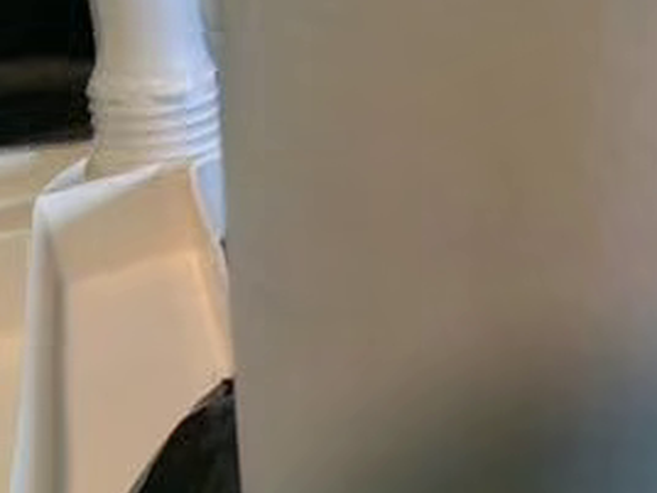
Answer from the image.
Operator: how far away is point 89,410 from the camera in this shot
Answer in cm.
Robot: Around 25.6 centimeters.
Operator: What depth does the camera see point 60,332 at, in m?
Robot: Around 0.300 meters.
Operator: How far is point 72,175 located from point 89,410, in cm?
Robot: Around 11.4 centimeters.
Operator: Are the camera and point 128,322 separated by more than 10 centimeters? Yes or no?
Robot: Yes.
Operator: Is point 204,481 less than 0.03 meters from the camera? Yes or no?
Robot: No.
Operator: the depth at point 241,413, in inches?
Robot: Around 2.3 inches.
